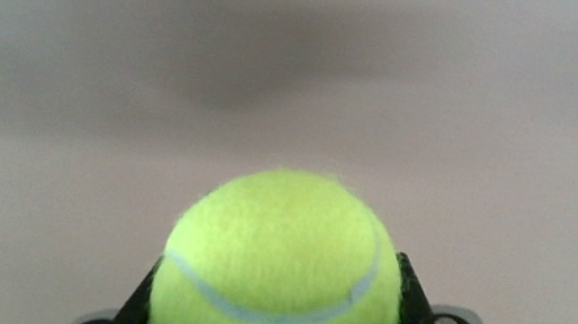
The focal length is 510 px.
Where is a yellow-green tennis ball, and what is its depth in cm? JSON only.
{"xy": [275, 302], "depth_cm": 9.9}
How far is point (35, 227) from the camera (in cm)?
40.8
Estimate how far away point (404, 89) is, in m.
0.28
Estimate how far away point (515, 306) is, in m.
0.36
